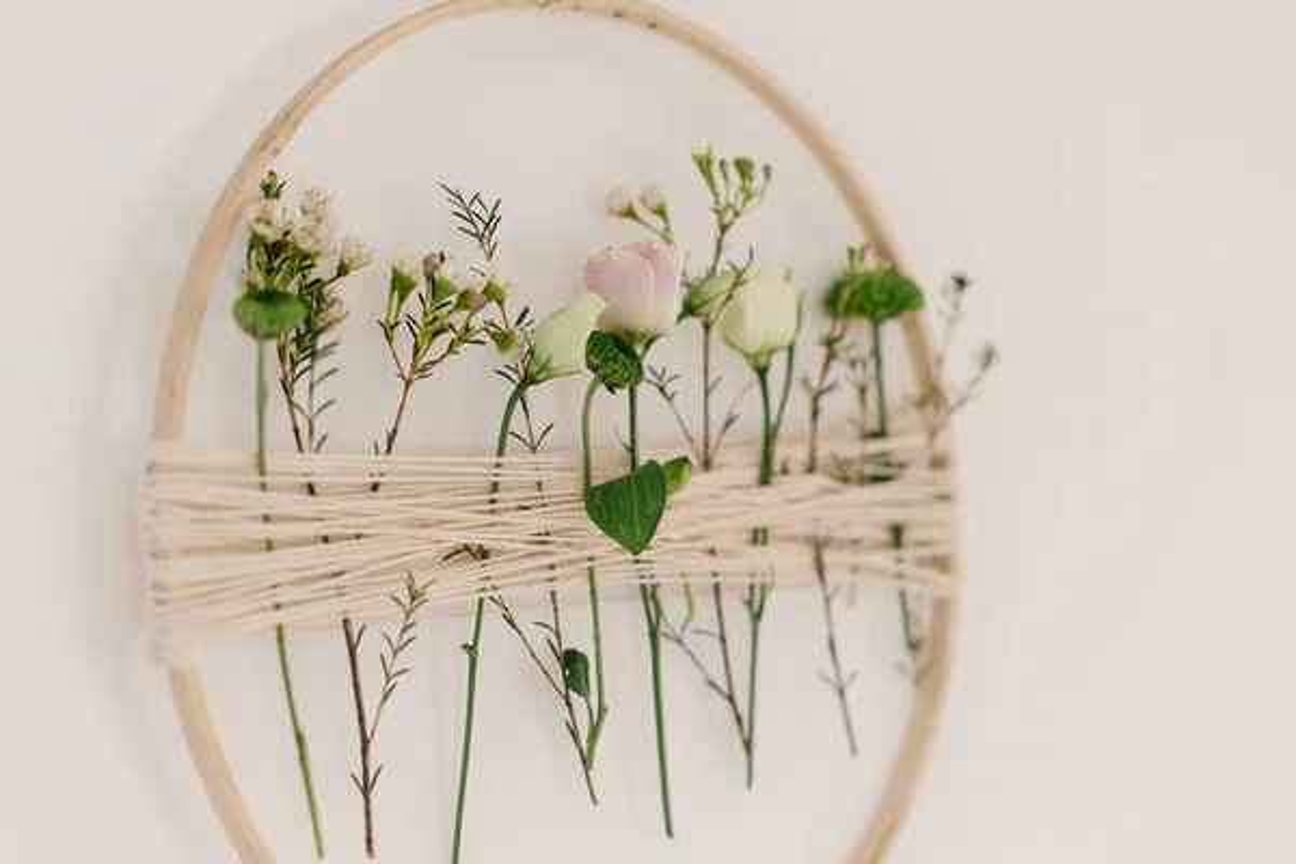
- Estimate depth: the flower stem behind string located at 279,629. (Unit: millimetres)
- It's about 691 millimetres away.
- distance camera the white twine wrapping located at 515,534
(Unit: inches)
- Around 28.4 inches.
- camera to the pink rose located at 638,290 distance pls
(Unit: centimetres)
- The depth is 72.7 centimetres.
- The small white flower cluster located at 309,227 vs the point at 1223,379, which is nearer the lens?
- The small white flower cluster located at 309,227 is the nearer one.
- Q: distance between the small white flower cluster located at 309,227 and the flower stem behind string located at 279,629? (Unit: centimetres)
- approx 14.5 centimetres
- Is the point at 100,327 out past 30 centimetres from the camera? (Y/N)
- Y
